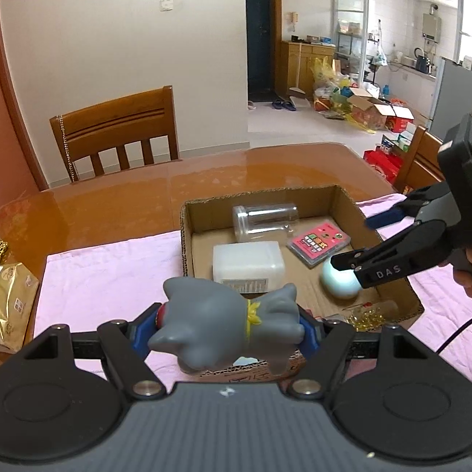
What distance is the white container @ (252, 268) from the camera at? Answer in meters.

0.31 m

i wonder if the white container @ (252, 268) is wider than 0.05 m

yes

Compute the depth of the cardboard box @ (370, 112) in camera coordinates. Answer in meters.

2.52 m

